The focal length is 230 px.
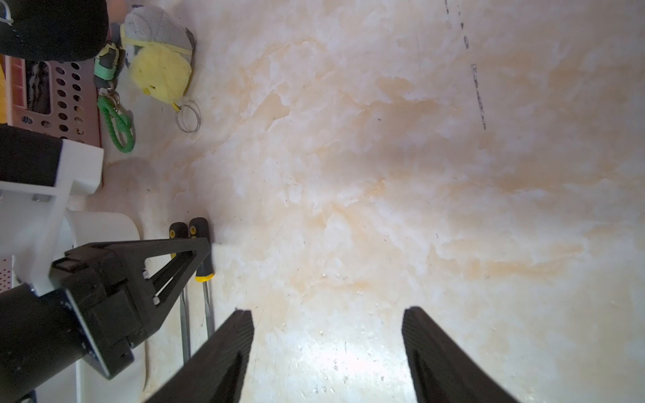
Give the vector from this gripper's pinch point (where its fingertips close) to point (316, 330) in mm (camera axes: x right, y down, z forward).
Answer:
(-7, 55, 99)

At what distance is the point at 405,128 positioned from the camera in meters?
0.17

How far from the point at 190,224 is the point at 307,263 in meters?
0.13

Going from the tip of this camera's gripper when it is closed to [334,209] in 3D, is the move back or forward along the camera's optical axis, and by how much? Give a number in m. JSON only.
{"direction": "forward", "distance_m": 0.095}

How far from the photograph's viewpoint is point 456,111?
15.7 centimetres

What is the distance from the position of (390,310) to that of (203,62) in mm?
301

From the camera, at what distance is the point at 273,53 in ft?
0.71

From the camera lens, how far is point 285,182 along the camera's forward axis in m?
0.21

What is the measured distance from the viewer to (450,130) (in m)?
0.16

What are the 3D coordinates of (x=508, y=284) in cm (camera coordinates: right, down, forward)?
(11.7, 5.1, 14.3)

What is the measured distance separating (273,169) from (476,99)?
0.550 ft

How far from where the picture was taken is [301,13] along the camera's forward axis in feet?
0.68

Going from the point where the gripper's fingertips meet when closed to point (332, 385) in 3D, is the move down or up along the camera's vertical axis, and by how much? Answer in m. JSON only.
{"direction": "down", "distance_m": 0.094}

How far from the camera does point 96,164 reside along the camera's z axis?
0.16m

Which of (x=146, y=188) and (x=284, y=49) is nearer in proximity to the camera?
(x=284, y=49)

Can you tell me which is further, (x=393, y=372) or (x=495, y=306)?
(x=393, y=372)

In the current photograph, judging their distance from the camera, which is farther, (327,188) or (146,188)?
(146,188)

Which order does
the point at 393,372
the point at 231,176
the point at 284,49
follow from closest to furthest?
the point at 393,372, the point at 284,49, the point at 231,176

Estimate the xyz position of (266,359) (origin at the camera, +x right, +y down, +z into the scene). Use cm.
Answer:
(-5.4, 14.1, 21.3)

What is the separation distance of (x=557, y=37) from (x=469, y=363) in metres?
0.18

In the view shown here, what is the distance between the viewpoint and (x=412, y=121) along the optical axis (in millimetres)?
168

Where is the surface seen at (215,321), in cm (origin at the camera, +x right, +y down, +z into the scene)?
(-11.5, 12.2, 23.9)

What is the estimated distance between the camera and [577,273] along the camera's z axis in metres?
0.13

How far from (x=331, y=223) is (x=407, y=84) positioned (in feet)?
0.38

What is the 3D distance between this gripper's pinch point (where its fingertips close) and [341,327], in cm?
10.3

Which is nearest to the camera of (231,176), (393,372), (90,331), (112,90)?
(90,331)

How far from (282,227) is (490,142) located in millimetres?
171
